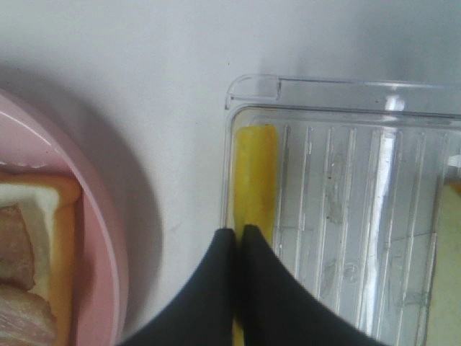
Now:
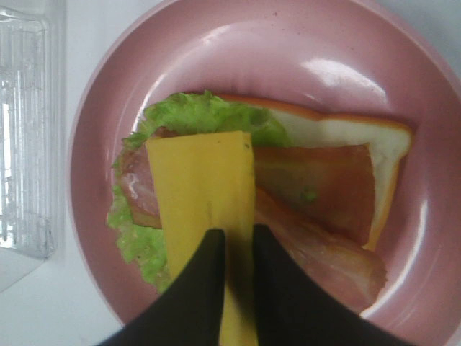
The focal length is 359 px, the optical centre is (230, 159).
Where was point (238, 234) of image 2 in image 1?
out of view
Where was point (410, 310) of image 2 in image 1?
[99, 332]
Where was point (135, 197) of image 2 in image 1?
out of view
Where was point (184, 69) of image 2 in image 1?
out of view
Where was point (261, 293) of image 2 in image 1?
on the gripper
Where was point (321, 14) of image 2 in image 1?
out of view
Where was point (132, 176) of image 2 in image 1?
out of view
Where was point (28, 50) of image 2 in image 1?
out of view
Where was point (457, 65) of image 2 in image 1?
[106, 127]
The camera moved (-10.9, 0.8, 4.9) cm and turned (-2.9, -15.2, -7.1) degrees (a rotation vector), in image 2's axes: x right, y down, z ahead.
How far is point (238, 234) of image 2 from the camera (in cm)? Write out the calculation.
Same point in image 1: out of view, so can't triangulate
Estimated depth ~ 11.6 cm
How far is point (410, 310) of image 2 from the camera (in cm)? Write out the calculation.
Same point in image 1: (99, 332)
Lens distortion: small
With the camera's turn undone = (99, 332) rotated by (2.9, 15.2, 7.1) degrees = (184, 290)
Parallax in x = 184 - 410 = -226 px
Pixels from centre = 184 - 230 = -46 px
Depth = (focal length * move right - pixels from centre * move ahead) / parallax = (359 * (-10.9) - (-46) * 4.9) / (-226) = (-3913.1 - (-225.4)) / (-226) = -3687.7 / (-226) = 16.3 cm
